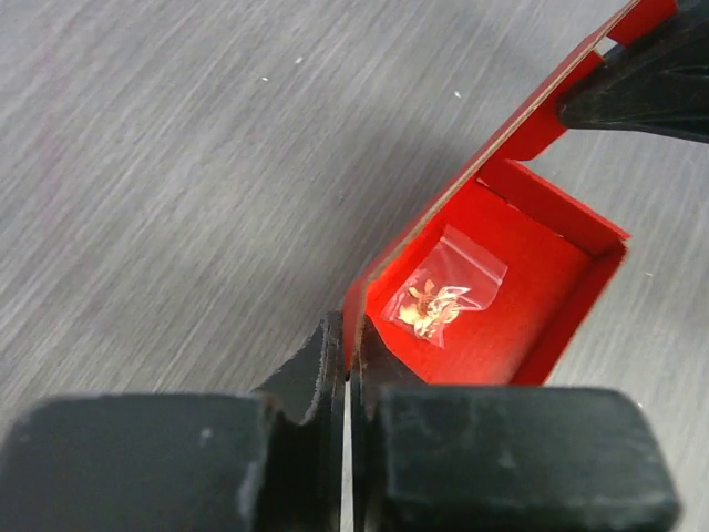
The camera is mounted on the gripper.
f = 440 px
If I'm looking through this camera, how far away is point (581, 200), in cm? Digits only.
25.6
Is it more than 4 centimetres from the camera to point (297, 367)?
yep
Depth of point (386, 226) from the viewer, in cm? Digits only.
22.7
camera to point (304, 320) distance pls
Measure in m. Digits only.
0.210
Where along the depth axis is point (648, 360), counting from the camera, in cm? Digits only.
25.0
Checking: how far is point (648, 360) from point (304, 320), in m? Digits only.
0.201
